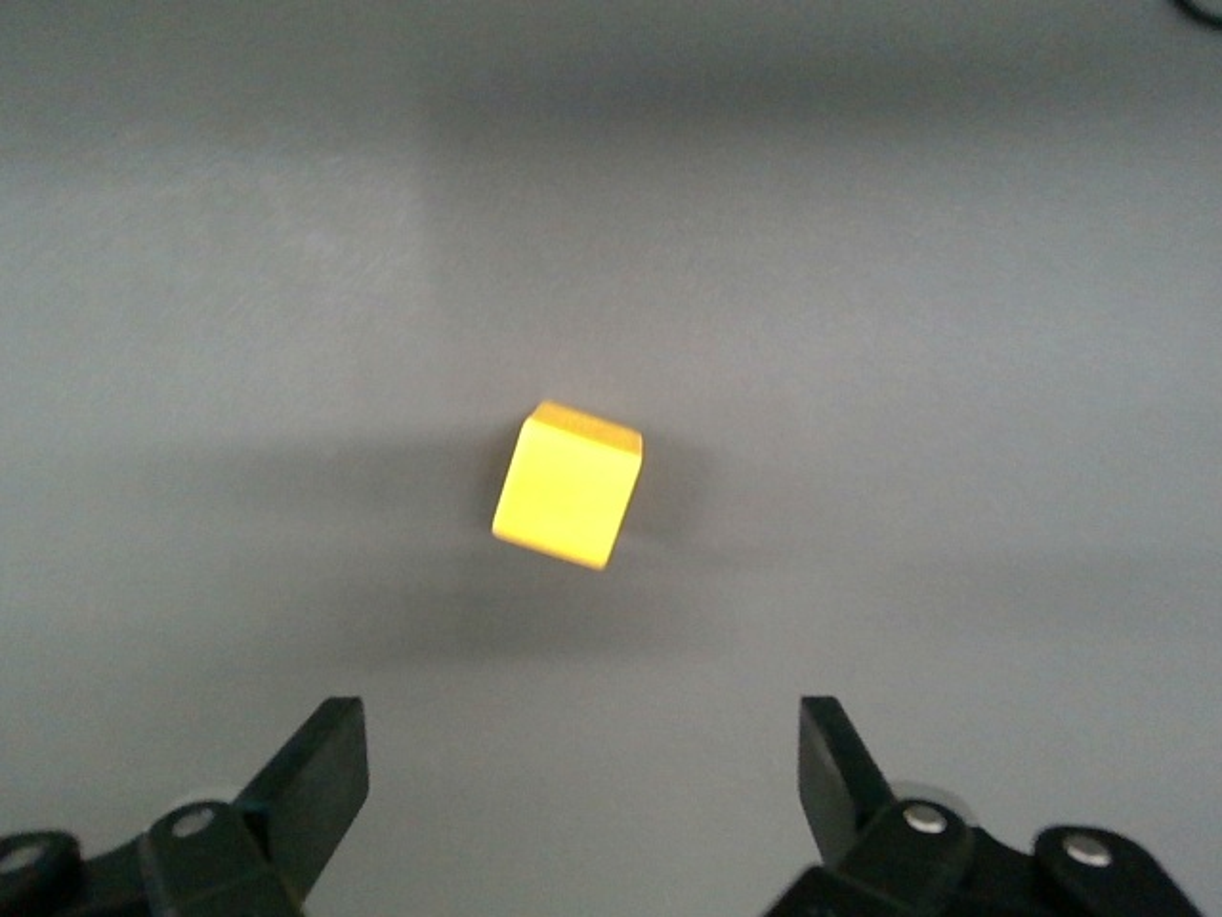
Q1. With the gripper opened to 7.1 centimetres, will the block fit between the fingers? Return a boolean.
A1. True

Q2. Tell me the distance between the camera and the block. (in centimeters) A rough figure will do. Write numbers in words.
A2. Twenty-nine centimetres

